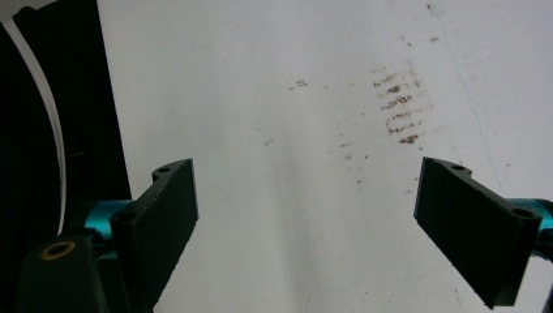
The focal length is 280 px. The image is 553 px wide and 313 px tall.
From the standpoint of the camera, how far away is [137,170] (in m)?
0.238

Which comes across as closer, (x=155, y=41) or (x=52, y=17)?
(x=155, y=41)

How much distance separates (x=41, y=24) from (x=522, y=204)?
0.497m

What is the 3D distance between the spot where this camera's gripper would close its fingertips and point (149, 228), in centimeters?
6.0

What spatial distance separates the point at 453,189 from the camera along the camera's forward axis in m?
0.086

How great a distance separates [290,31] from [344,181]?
0.141 m

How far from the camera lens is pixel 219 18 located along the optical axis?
0.255 m

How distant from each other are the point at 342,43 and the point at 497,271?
0.222 meters

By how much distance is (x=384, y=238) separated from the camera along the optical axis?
0.746 feet

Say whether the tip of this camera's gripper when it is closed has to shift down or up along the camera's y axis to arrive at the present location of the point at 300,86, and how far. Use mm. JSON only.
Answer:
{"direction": "up", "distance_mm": 67}

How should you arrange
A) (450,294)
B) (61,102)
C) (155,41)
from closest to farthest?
(450,294) → (155,41) → (61,102)

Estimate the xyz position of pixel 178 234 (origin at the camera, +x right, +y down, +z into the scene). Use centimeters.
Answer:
(-3.0, 2.4, 8.7)

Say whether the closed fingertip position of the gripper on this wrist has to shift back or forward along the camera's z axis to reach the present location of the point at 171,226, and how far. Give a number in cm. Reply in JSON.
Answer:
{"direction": "back", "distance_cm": 2.9}

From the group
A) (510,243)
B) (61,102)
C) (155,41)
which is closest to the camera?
(510,243)

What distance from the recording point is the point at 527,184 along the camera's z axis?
0.761 ft

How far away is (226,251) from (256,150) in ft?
0.279

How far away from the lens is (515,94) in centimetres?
24.3

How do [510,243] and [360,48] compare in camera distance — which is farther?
[360,48]

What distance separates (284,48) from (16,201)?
1.020 ft

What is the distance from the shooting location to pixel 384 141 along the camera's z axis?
0.238 metres

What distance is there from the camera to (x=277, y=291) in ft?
0.731

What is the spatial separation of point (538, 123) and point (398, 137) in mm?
120

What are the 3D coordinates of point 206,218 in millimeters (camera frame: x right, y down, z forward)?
(-57, 51, 232)

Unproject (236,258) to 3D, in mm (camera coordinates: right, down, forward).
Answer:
(-32, 83, 227)

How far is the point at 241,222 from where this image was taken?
231 mm

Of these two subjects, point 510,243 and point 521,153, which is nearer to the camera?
point 510,243

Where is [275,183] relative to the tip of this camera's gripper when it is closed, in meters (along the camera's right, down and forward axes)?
(-0.009, 0.016, 0.122)
